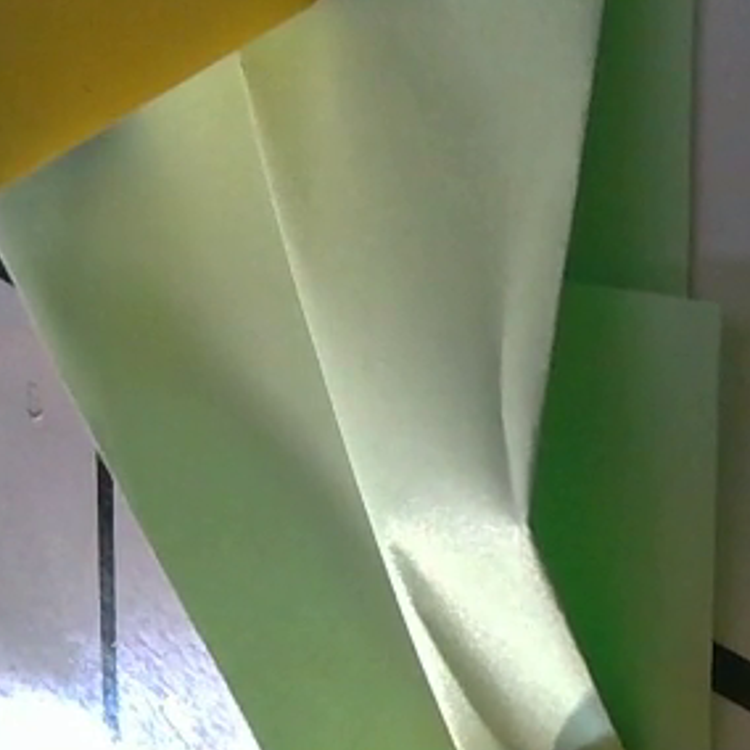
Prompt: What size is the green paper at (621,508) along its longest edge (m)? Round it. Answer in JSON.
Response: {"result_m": 0.04}

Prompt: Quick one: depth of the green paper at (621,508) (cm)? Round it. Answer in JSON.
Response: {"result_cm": 8}

